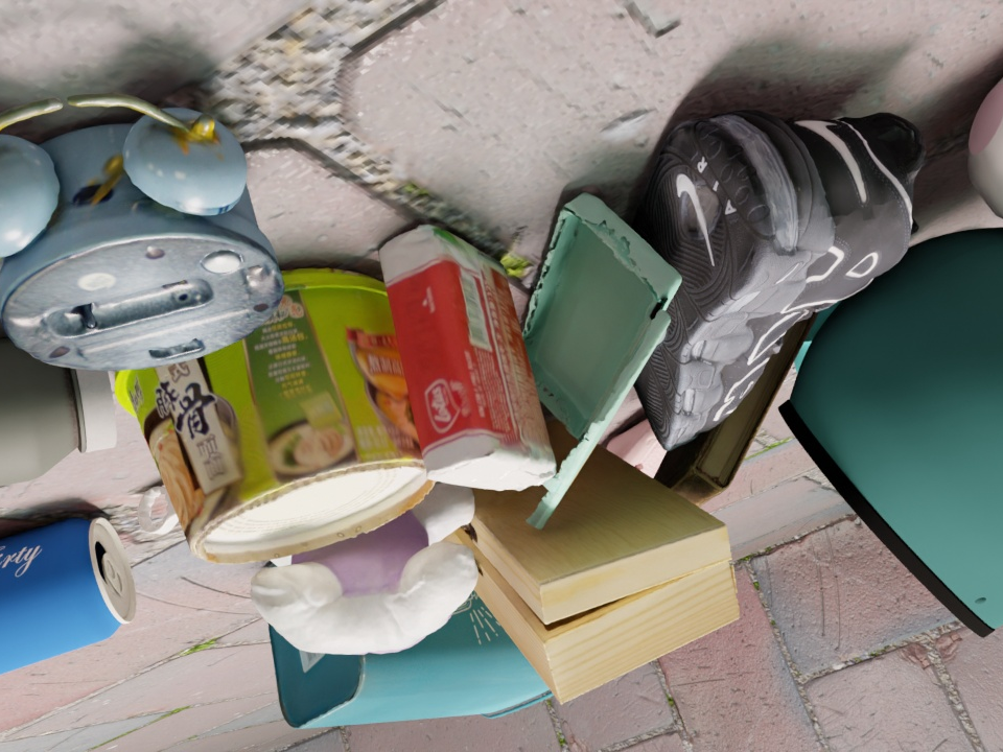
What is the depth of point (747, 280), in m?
0.467
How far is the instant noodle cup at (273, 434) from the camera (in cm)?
46.0
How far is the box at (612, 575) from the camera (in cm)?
64.8
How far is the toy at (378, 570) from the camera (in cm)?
58.7
